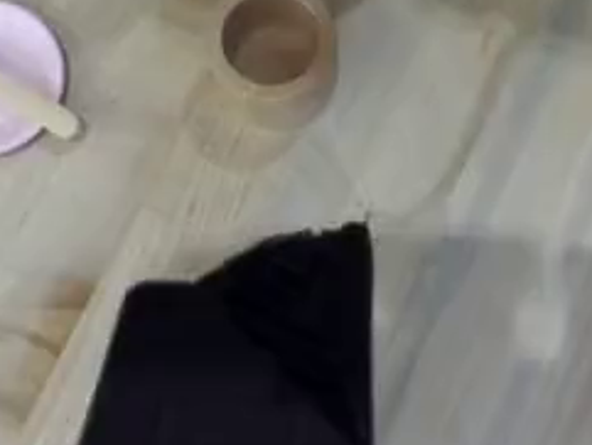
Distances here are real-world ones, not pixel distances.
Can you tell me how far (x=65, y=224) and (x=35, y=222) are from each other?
0.047 feet

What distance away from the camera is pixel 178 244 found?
1.457 feet

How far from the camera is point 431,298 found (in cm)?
43.6

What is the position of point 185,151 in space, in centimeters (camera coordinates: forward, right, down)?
(45.0, -5.4, -3.6)

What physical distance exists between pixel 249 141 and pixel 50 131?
9.8 cm

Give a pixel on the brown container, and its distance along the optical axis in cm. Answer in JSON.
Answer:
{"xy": [271, 43], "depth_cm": 42.6}

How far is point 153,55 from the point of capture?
17.96 inches

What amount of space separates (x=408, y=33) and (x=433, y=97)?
36 millimetres

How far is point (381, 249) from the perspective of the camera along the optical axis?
43.9 cm

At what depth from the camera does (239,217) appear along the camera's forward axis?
0.445 metres

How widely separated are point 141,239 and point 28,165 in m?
0.067

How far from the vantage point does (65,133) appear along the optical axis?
436mm

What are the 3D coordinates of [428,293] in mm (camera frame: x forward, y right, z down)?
(437, 65, 35)

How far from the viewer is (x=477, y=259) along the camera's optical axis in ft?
1.438

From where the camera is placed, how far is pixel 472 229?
1.443ft
